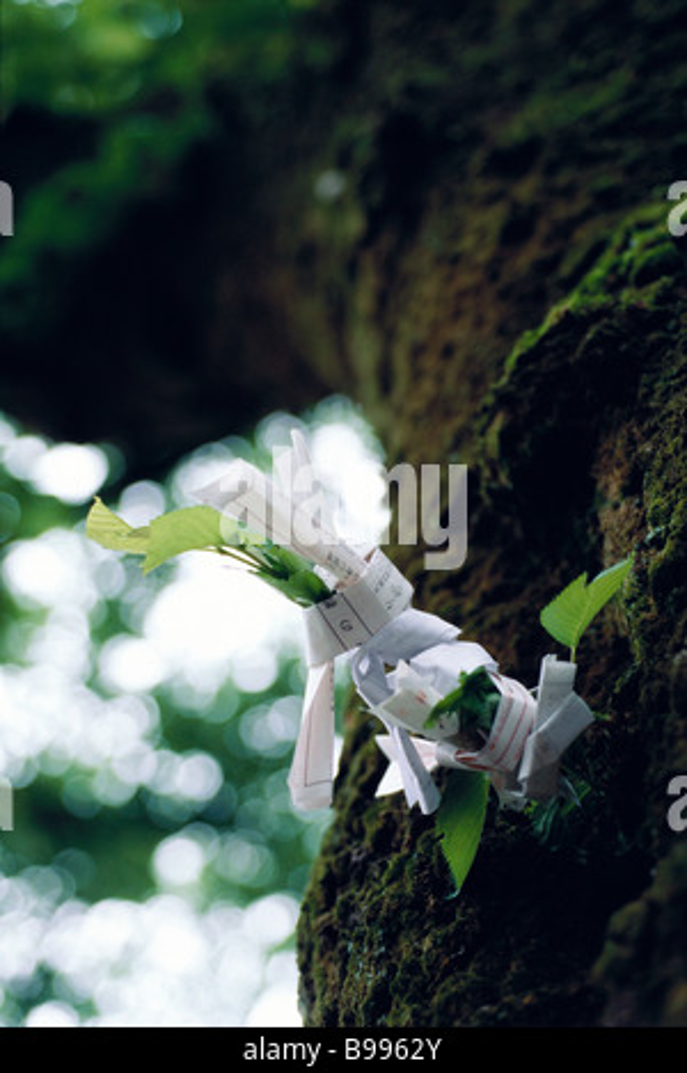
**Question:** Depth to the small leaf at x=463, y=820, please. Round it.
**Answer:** 14 inches.

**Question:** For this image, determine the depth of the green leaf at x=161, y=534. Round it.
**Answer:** 13 inches.

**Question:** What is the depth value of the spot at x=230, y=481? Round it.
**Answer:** 13 inches.

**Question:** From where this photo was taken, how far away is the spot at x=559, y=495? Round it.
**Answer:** 18 inches.

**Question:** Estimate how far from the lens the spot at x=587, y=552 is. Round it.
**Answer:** 17 inches.

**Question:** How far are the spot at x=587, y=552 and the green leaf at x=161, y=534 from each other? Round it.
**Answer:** 7 inches.

